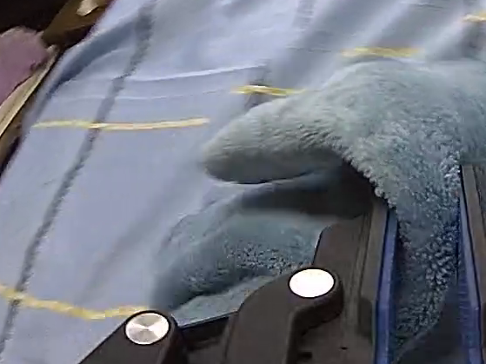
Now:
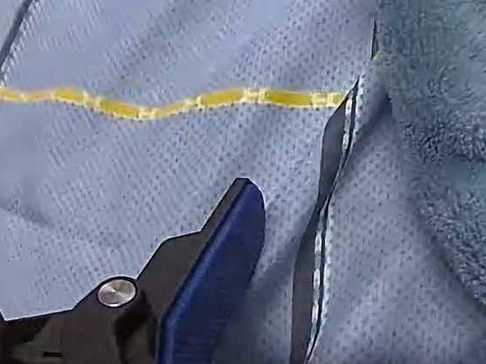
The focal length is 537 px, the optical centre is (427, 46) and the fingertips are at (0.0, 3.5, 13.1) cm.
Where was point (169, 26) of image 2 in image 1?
[107, 266]
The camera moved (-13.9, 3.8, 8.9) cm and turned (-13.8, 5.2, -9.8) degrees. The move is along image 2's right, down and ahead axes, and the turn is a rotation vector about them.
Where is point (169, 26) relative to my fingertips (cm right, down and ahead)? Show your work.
In image 1: (107, 266)
Lens distortion: too large to triangulate
Depth ≈ 16.7 cm
Right of the camera ≈ -8.7 cm
Down from the camera ≈ -0.7 cm
Offset = (right, down, depth) − fingertips = (-8.7, -0.7, 16.7) − (0.0, 3.5, 13.1) = (-8.7, -4.2, 3.6) cm
Between the fingers? no
